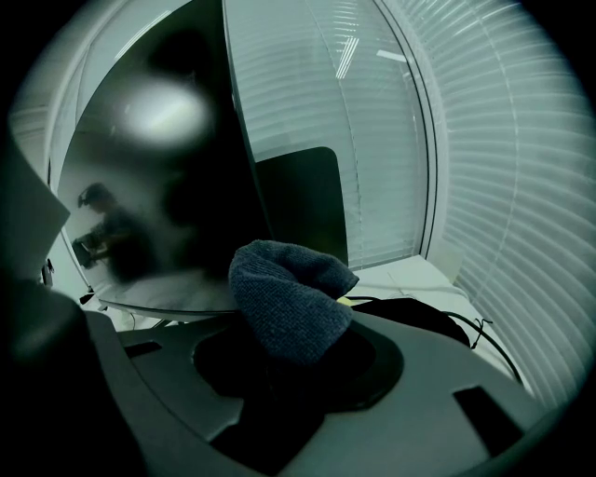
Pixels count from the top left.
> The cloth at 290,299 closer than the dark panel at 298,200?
Yes.
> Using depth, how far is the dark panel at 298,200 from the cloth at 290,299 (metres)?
The dark panel at 298,200 and the cloth at 290,299 sit about 0.177 m from each other.
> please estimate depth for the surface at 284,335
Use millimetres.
The distance from the camera to the surface at 284,335 is 73 mm.
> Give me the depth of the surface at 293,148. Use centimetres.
The estimated depth of the surface at 293,148 from the camera is 25.1 cm.
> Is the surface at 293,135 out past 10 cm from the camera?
Yes.
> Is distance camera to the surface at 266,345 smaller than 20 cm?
Yes.
